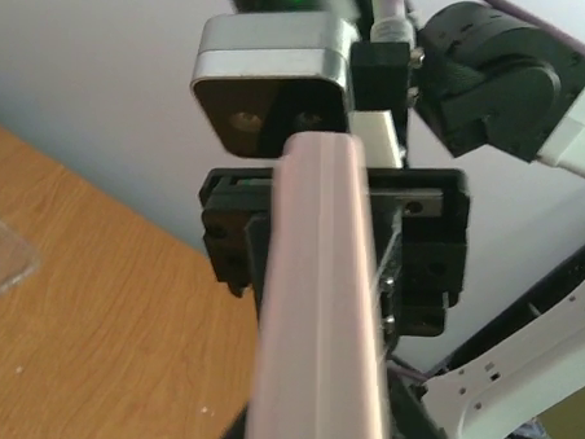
### Let me know the depth of the surface at (36, 100).
1: 1226 mm
2: 626 mm
3: 2401 mm
2: 626 mm

### For this image, determine the depth of the surface at (527, 137).
1: 253 mm
2: 495 mm
1: 253 mm

### Is it the surface at (187, 394) or the surface at (541, 219) that's farther from the camera?
1: the surface at (541, 219)
2: the surface at (187, 394)
1: the surface at (541, 219)

### Report the point-to-point distance between the surface at (58, 275) and the surface at (187, 394).
1: 324 mm
2: 162 mm
3: 81 mm
4: 41 mm
2: 162 mm

### I'd like the distance from the camera to the surface at (113, 380).
1: 220 mm
2: 440 mm
2: 440 mm

### What is the depth value of the surface at (118, 389)?
1: 2116 mm
2: 1249 mm
3: 435 mm
4: 737 mm
3: 435 mm

### Looking at this photo, what's the depth of the surface at (58, 275)?
1: 482 mm
2: 908 mm
1: 482 mm

